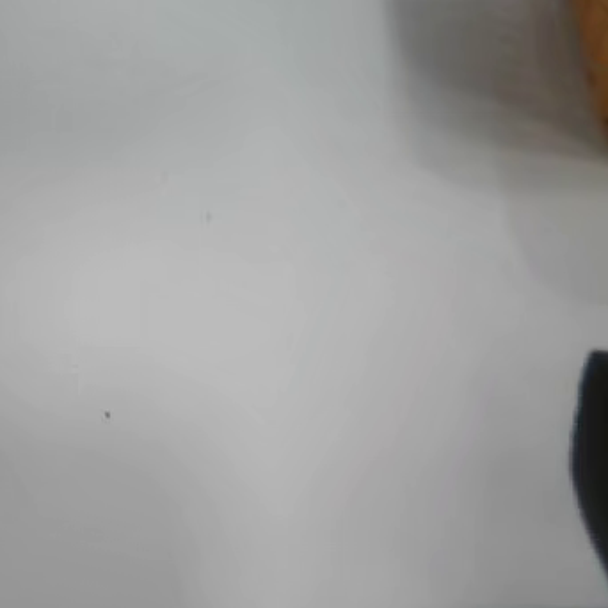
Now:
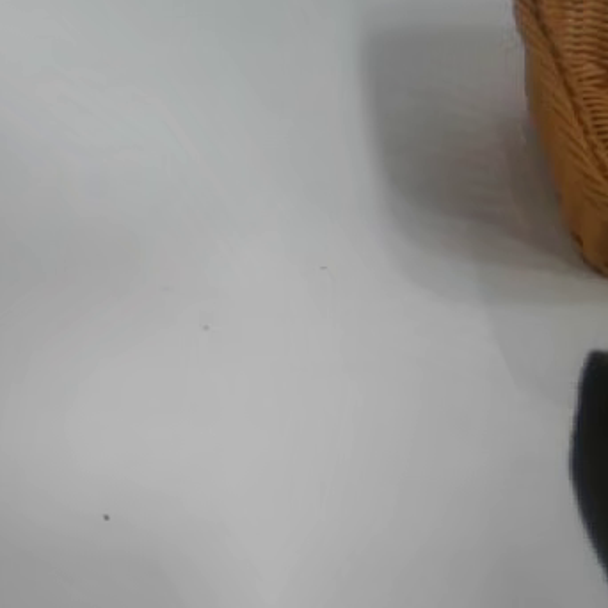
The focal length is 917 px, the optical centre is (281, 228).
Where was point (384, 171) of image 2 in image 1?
[401, 42]
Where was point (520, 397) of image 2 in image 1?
[537, 292]
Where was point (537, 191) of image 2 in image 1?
[566, 65]
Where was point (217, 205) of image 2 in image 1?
[219, 80]
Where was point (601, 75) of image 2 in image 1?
out of view
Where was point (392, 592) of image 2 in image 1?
[397, 494]
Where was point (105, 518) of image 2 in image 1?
[104, 416]
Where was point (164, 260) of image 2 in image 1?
[162, 141]
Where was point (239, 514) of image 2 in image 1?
[242, 413]
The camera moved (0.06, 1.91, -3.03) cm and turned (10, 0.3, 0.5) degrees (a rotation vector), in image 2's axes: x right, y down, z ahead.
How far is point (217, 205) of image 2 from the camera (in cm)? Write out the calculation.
Same point in image 1: (219, 80)
Lens distortion: small
Without the rotation = (219, 80) rotated by (-10, -0.3, -0.5) degrees = (214, 242)
Shift in y = 242 - 205 = 37 px
Pixels from centre = 242 - 228 = 14 px
Depth = (focal length * move down - pixels from centre * move ahead) / shift = (917 * 1.91 - 14 * (-3.03)) / 37 = (1751.47 - (-42.42)) / 37 = 1793.89 / 37 = 48.5 cm
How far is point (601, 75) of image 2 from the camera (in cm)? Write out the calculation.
Same point in image 1: out of view, so can't triangulate
Depth by eye ~ 52.7 cm
